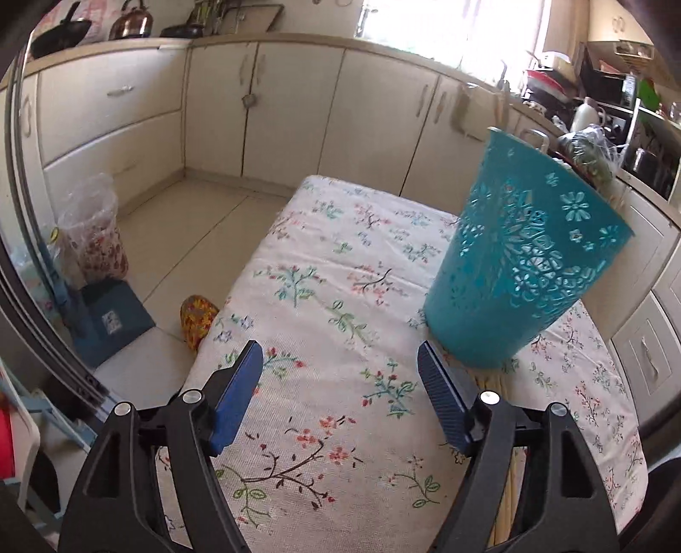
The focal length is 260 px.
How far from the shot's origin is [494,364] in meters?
0.178

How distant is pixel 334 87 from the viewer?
0.822m

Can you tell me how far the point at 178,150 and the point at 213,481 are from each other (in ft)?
4.693

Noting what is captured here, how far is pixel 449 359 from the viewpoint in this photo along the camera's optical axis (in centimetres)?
18.6

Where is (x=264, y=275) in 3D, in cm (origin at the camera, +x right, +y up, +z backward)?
(-5.9, 0.1, -20.4)

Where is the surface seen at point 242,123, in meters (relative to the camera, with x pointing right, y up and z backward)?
(-0.425, 0.677, -0.960)

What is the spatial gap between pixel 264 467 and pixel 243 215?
106.4cm

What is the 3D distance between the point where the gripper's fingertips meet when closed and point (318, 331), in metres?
0.050

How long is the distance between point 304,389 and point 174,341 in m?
0.591

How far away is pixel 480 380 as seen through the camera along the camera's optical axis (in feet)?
0.570

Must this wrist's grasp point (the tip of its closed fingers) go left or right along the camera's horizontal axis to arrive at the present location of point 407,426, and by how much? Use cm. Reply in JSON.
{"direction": "right", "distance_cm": 4.3}

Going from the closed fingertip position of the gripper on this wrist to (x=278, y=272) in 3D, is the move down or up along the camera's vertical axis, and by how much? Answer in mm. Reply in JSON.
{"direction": "up", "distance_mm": 38}

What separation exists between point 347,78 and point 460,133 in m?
0.488

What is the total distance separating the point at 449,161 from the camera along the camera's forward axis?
0.926 m

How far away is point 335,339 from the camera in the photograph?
6.97 inches

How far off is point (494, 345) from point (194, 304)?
2.009ft

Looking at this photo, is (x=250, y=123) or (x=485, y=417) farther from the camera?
(x=250, y=123)

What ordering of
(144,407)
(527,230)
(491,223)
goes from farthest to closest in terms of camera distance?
(144,407) > (491,223) > (527,230)

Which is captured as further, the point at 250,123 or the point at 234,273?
the point at 250,123

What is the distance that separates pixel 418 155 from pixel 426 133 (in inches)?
3.99

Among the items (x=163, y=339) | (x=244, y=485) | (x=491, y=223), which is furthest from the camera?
(x=163, y=339)

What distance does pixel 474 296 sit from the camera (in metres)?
0.158

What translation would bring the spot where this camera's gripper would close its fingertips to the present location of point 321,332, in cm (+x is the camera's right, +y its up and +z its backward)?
(-1.2, -0.4, -4.8)

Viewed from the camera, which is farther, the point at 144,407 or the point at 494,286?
the point at 144,407

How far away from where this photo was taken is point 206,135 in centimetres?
100.8

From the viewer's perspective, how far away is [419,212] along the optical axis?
1.200 feet

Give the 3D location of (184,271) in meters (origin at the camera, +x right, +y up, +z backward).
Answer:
(-0.497, 0.016, -0.742)
